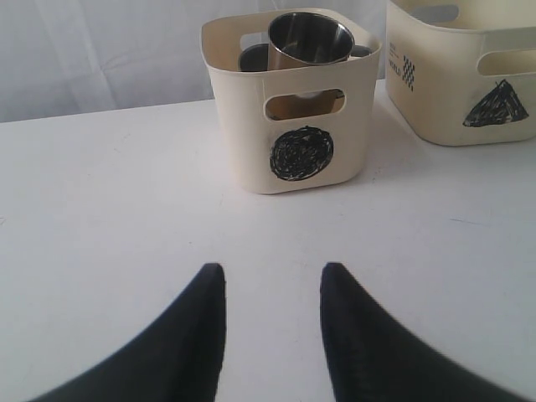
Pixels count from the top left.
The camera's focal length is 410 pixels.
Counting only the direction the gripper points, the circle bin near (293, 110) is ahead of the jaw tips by 36.2 centimeters.
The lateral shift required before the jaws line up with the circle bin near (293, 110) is 2.9 centimeters right.
